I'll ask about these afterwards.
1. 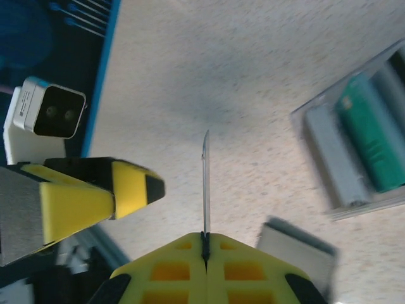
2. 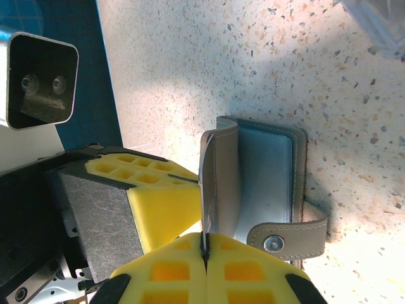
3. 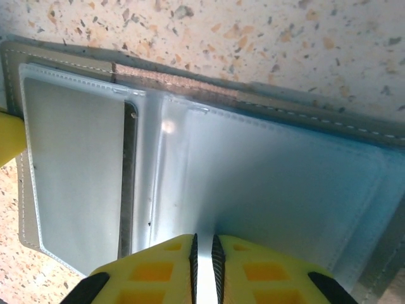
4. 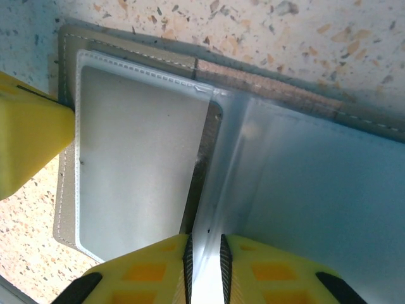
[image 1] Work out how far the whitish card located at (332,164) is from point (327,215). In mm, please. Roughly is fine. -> My estimate is 77 mm.
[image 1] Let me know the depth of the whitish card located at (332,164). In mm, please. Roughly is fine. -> Estimated at 197 mm.
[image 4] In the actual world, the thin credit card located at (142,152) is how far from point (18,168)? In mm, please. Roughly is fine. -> Estimated: 40 mm.
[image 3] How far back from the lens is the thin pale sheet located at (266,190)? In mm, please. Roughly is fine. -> Estimated at 80 mm.
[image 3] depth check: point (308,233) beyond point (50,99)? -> No.
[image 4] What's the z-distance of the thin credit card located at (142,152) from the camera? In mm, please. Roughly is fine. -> Its depth is about 91 mm.
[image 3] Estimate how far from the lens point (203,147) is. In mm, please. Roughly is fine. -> Depth: 83 mm.
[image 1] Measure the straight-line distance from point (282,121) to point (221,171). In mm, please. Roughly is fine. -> I get 108 mm.
